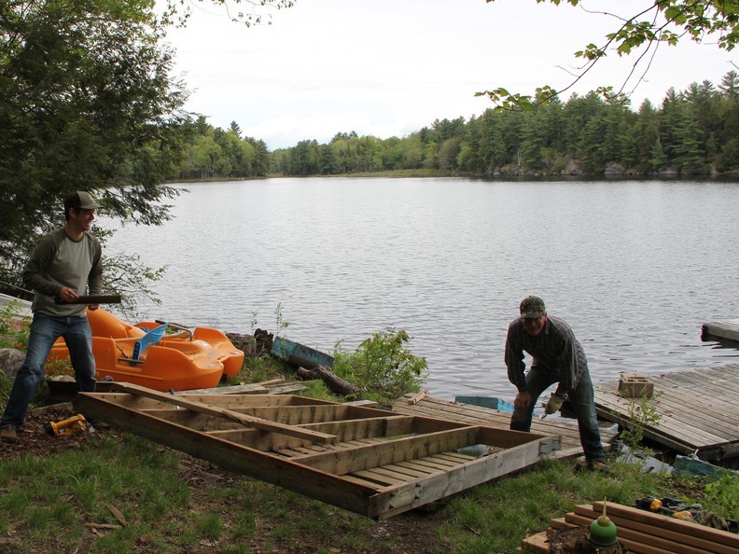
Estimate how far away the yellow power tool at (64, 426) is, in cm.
646.1
